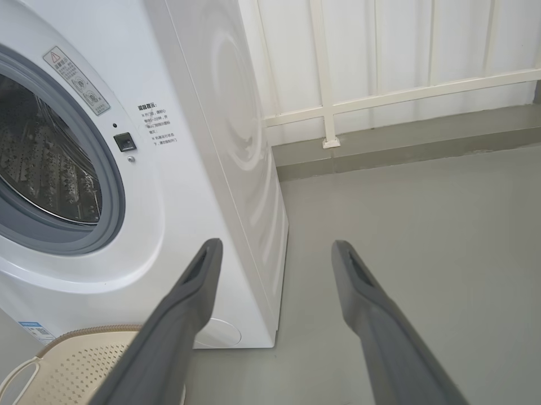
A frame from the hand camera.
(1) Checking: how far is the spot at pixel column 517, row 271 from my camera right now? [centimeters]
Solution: About 55.1 centimetres from the camera.
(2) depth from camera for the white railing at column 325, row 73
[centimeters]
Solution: Looks like 96.3 centimetres.
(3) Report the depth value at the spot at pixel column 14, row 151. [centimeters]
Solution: The depth is 50.7 centimetres.
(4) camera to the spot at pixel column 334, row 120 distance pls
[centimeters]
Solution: Close to 115.1 centimetres.
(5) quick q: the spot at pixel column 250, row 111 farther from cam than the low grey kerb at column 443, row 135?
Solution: No.
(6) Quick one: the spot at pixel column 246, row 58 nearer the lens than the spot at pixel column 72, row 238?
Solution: No.
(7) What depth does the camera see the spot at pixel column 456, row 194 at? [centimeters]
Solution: 81.9 centimetres or so.
